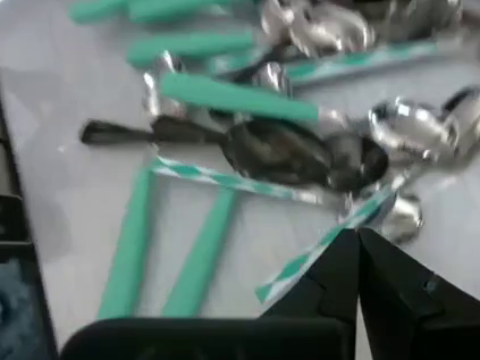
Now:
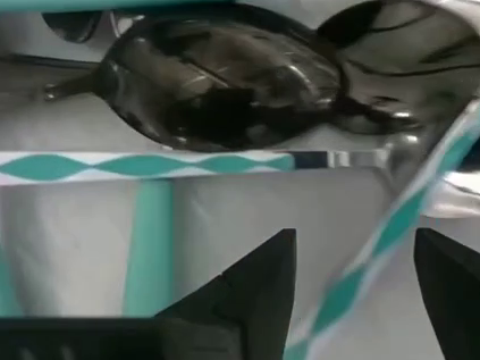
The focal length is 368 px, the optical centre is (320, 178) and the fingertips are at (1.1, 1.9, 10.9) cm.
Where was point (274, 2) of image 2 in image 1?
[307, 124]
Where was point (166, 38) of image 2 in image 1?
[255, 129]
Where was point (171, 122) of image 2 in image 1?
[245, 164]
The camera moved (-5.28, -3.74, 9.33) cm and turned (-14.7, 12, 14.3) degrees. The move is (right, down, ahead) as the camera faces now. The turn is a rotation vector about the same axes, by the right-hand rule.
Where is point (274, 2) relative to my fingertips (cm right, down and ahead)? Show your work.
In image 1: (307, 124)
Lens distortion: small
With the camera's turn undone = (307, 124) rotated by (14.7, -12, -14.3) degrees = (197, 34)
Parallax in x = 197 − 274 = -77 px
Pixels from centre = 197 − 320 = -123 px
Depth = (focal length × move right − pixels from centre × move ahead) ÷ parallax = (368 × (-5.28) − (-123) × 9.33) ÷ (-77) = (-1943.04 − (-1147.59)) ÷ (-77) = -795.45 ÷ (-77) = 10.3 cm
Right of the camera = (x − centre x) × depth ÷ focal length = (274 − 320) × 10.3 ÷ 368 = -1.3 cm
Down from the camera = (y − centre y) × depth ÷ focal length = (2 − 178) × 10.3 ÷ 368 = -4.9 cm
From the fingertips = (right, down, depth) − fingertips = (-1.3, -4.9, 10.3) − (1.1, 1.9, 10.9) = (-2.4, -6.8, -0.6) cm
If I closed now, would that point be between the fingertips? no
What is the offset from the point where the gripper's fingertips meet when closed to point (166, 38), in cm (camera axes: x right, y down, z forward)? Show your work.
In image 1: (255, 129)
Lens distortion: too large to triangulate
Estimated depth ≈ 10.4 cm
Right of the camera = (x − centre x) × depth ÷ focal length = (166 − 320) × 10.4 ÷ 368 = -4.4 cm
Down from the camera = (y − centre y) × depth ÷ focal length = (38 − 178) × 10.4 ÷ 368 = -4.0 cm
From the fingertips = (right, down, depth) − fingertips = (-4.4, -4.0, 10.4) − (1.1, 1.9, 10.9) = (-5.5, -5.9, -0.5) cm
If I closed now, would that point be between the fingertips? no
